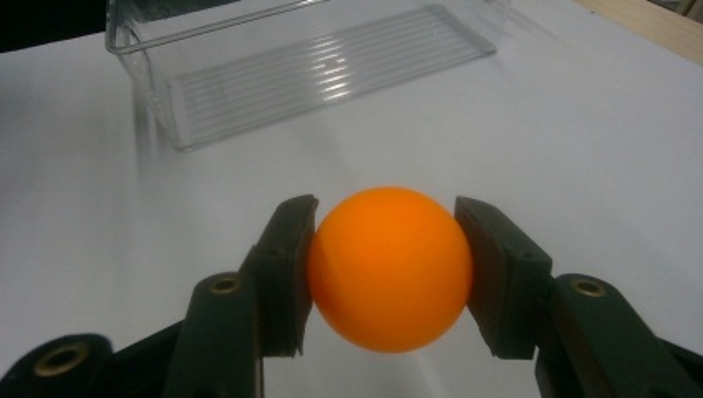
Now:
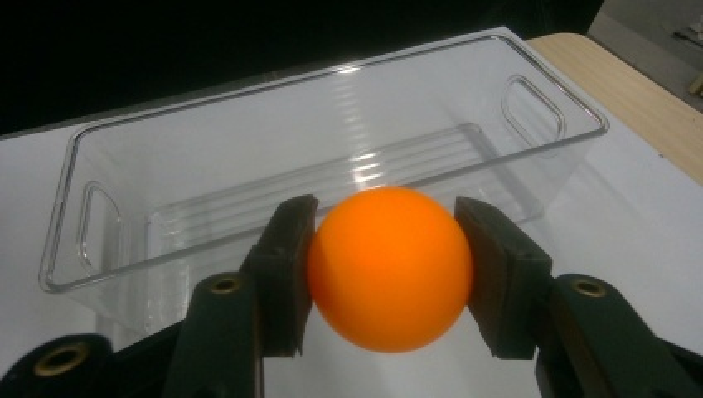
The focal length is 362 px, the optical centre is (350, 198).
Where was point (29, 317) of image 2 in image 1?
[82, 150]
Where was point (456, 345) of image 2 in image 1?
[429, 132]
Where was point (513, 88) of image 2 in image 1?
out of view
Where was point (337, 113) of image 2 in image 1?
out of view
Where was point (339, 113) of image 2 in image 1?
out of view
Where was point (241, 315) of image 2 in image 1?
on the gripper
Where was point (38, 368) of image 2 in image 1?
on the gripper
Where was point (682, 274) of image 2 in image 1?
[605, 78]
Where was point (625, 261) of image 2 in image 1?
[562, 74]
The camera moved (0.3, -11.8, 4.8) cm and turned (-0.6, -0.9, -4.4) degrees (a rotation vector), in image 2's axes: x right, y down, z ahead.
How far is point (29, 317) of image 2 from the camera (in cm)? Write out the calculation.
Match in image 1: (82, 150)
Lens distortion: small
Corrected for the turn = (82, 150) rotated by (0.6, 0.9, 4.4) degrees = (95, 127)
Parallax in y = 127 − 317 = -190 px
Pixels from centre = 127 − 198 = -71 px
Depth = (focal length × move down − pixels from centre × move ahead) / parallax = (362 × (-11.8) − (-71) × 4.8) / (-190) = (-4271.6 − (-340.8)) / (-190) = -3930.8 / (-190) = 20.7 cm
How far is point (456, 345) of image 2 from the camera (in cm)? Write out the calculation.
Match in image 1: (429, 132)
Lens distortion: small
Corrected for the turn = (429, 132) rotated by (0.6, 0.9, 4.4) degrees = (440, 134)
Parallax in y = 134 − 345 = -211 px
Pixels from centre = 134 − 198 = -64 px
Depth = (focal length × move down − pixels from centre × move ahead) / parallax = (362 × (-11.8) − (-64) × 4.8) / (-211) = (-4271.6 − (-307.2)) / (-211) = -3964.4 / (-211) = 18.8 cm
